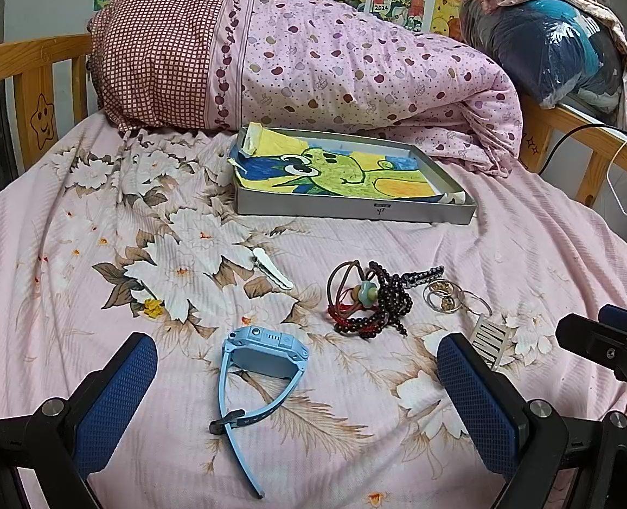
Euclidean distance the surface at (65, 244) to the surface at (532, 55): 93.2 centimeters
the surface at (435, 217) distance from lens: 44.4 centimeters
range to the surface at (366, 147): 61.7 centimeters
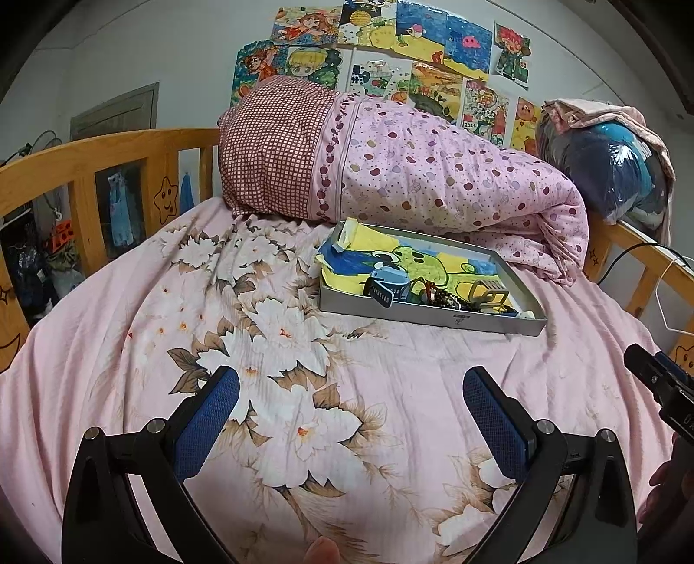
Euclidean distance the surface at (410, 383) to the surface at (289, 441): 12.7 centimeters
the surface at (153, 382) distance from lens: 18.4 centimeters
range to the surface at (287, 291): 34.7 centimeters
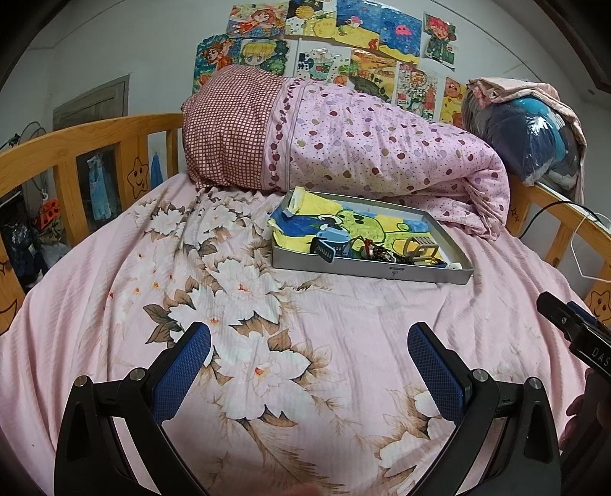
Euclidean distance the surface at (365, 399) to the surface at (333, 233): 24.2 centimeters
the surface at (489, 272) distance from lens: 36.9 centimeters
range to the surface at (443, 220): 56.4 centimeters
